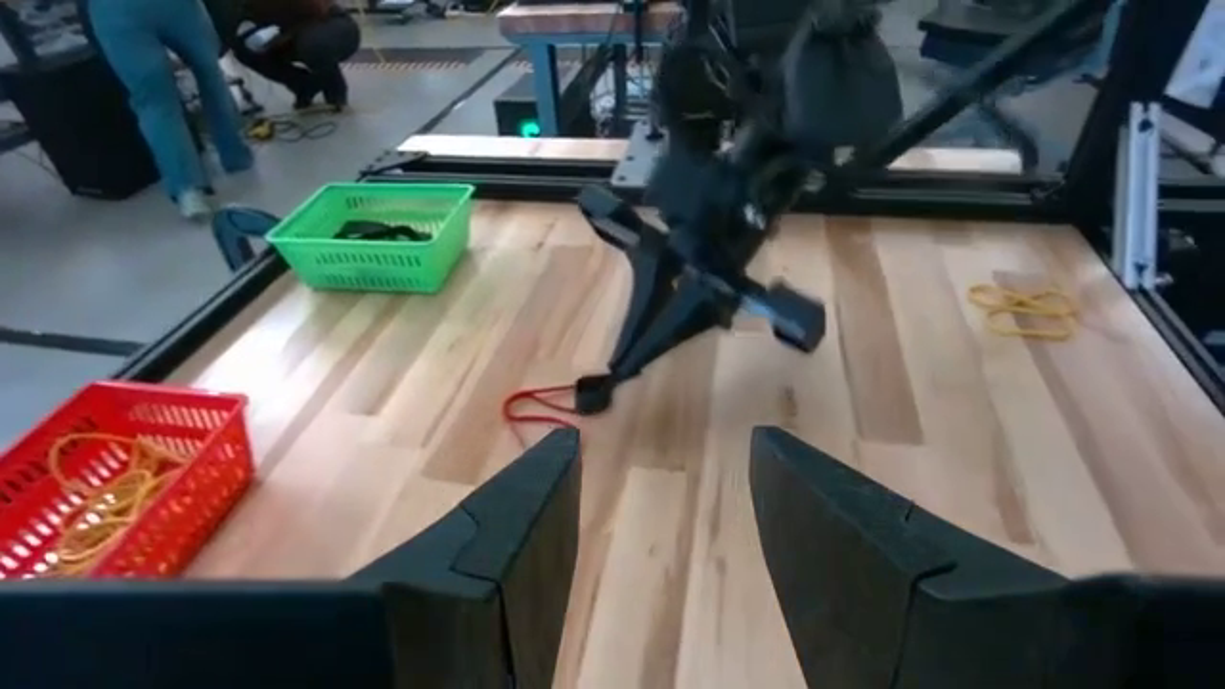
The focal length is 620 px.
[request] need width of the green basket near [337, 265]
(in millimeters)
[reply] 164 mm or so.
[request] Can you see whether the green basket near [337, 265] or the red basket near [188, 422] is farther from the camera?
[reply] It would be the green basket.
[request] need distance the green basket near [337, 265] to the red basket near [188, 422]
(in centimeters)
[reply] I'd say 19.3 cm.
